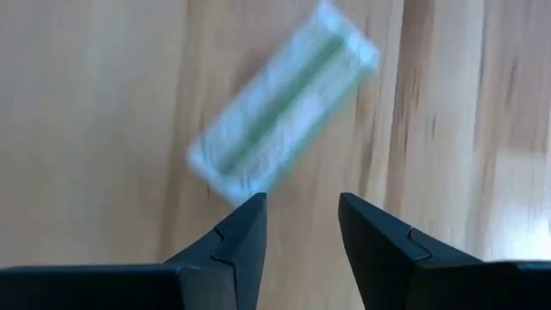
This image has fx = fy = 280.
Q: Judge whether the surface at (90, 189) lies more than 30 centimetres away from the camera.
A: No
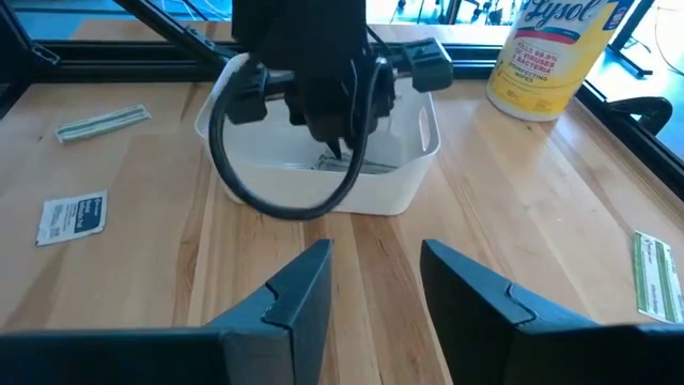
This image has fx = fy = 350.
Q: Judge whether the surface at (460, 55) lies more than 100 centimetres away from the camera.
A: No
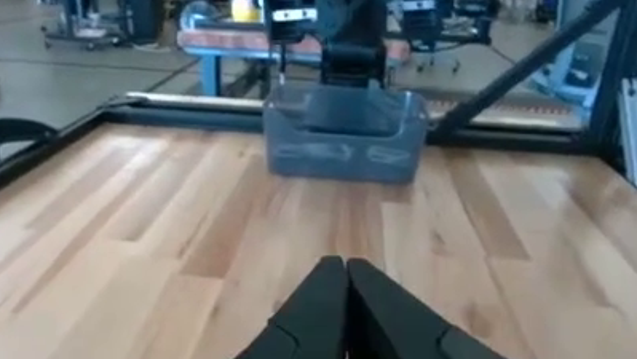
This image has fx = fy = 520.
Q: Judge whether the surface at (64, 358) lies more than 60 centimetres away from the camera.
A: No
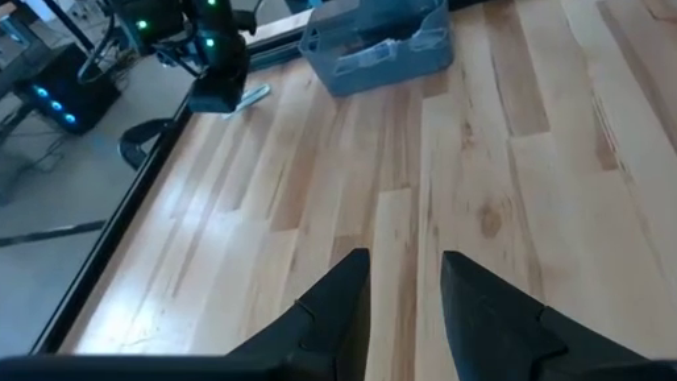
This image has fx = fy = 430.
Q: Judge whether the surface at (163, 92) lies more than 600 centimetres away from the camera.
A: No
